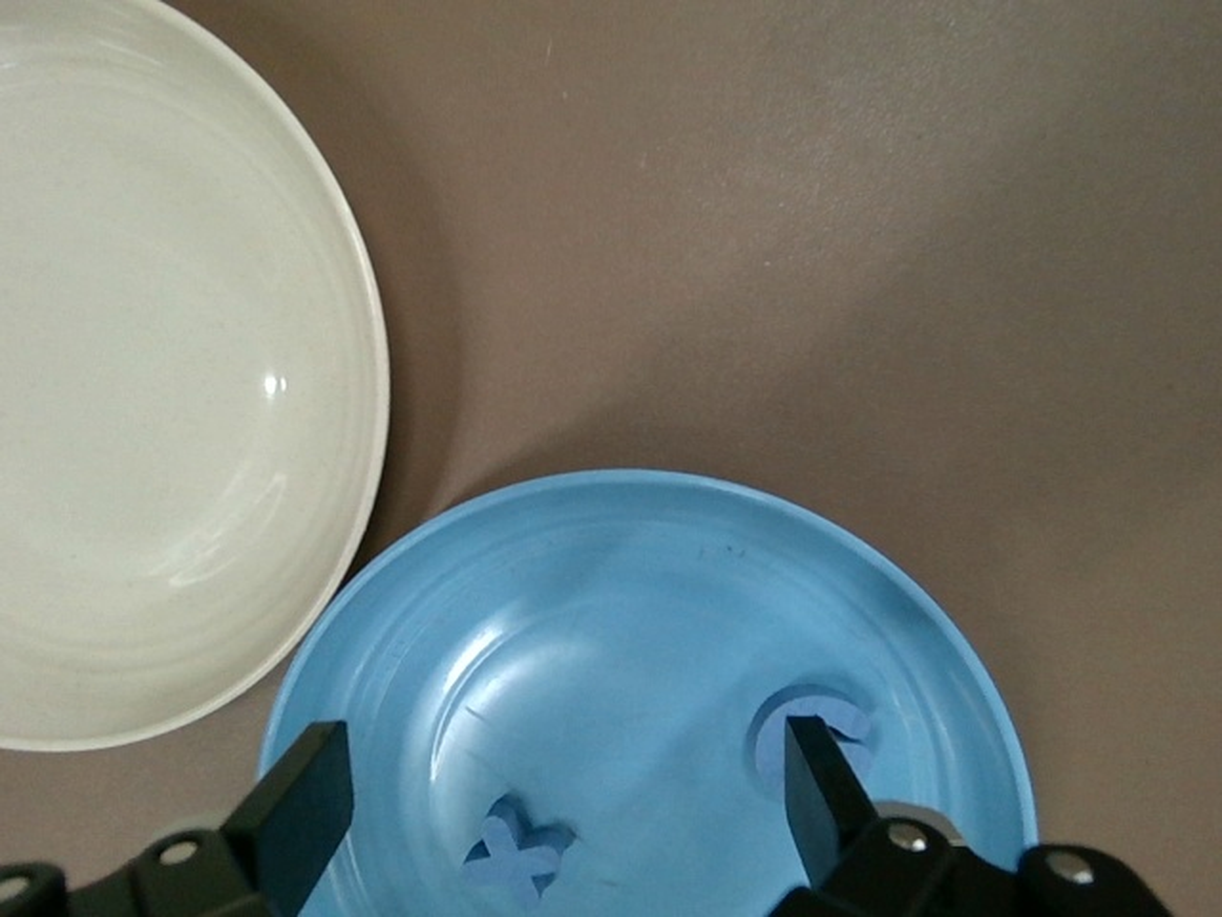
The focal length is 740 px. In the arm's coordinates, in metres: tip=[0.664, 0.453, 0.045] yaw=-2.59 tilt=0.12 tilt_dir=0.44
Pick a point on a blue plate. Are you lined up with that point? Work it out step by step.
Blue plate: at (575, 644)
Spot straight below the gripper: (592, 659)
Gap right in the image ≈ -0.005 m
Gap up in the image ≈ 0.004 m
Image right, in the arm's axes = (cos(yaw), sin(yaw)) = (cos(-2.59), sin(-2.59)) = (-0.852, -0.524)
Image up, in the arm's axes = (-sin(yaw), cos(yaw)) = (0.524, -0.852)
Move = gap right × image right + gap up × image up = -0.005 × (-0.852, -0.524) + 0.004 × (0.524, -0.852) = (0.006, -0.001) m
New position = tip + move = (0.664, 0.453) + (0.006, -0.001) = (0.670, 0.452) m
Distance to move = √(0.006² + (-0.001)²) = 0.006 m
Lined up (within 0.02 m)? 0.006 < 0.02, so yes
